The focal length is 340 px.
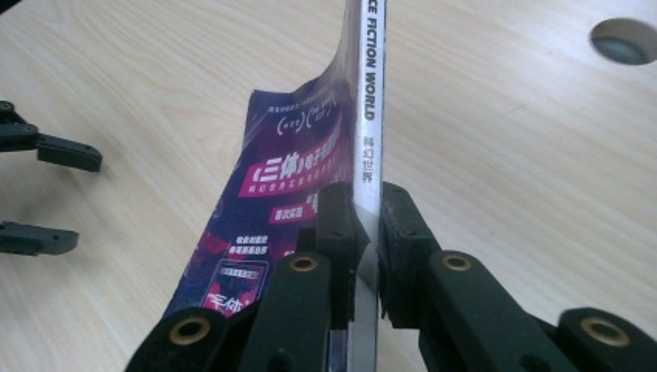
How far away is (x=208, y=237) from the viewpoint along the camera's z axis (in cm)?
22.7

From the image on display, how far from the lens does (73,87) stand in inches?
12.67

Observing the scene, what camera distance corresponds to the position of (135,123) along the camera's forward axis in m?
0.292

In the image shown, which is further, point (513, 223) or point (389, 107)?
point (389, 107)

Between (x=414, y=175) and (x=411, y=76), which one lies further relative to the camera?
(x=411, y=76)

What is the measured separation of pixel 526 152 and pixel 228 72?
0.818 ft

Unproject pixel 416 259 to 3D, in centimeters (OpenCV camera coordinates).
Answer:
(2.0, 1.7, 7.6)

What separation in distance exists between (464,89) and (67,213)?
12.81 inches

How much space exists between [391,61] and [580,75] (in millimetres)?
142

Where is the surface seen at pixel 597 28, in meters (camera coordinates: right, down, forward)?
(0.217, -0.127, 0.270)

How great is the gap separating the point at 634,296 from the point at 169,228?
0.295m

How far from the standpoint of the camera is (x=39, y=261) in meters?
0.249

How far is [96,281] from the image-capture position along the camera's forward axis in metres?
0.236

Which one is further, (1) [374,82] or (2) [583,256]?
(2) [583,256]

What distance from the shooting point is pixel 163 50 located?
325 mm

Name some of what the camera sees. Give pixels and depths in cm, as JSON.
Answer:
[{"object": "table", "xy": [504, 132], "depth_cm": 24.0}, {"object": "purple cover", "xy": [287, 186], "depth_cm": 22.8}]

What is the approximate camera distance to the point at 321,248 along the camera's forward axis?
0.076 m

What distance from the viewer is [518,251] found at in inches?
8.10
